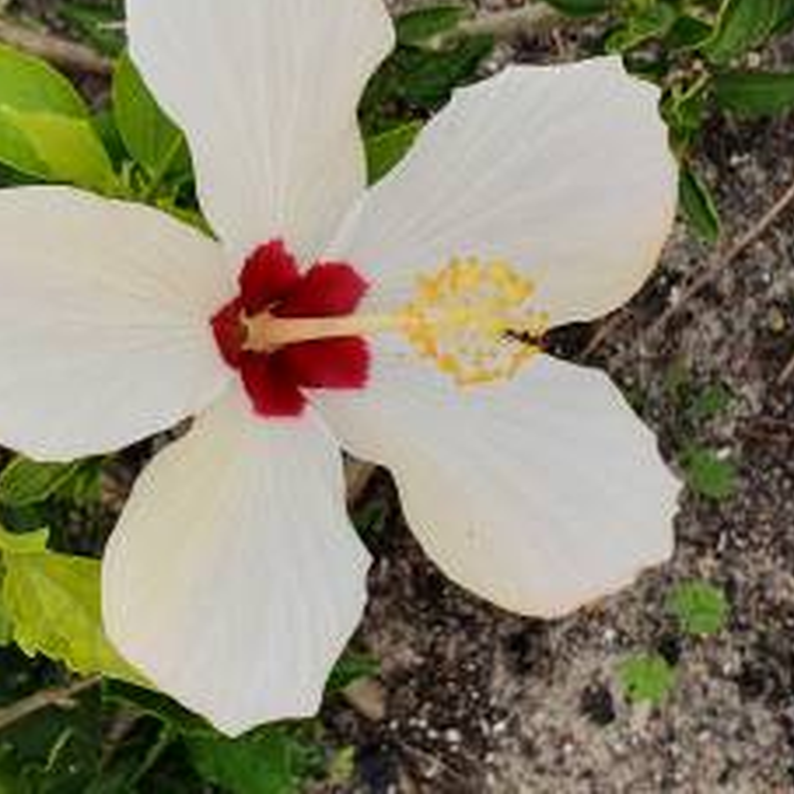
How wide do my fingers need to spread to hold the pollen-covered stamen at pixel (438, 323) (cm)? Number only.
1.7
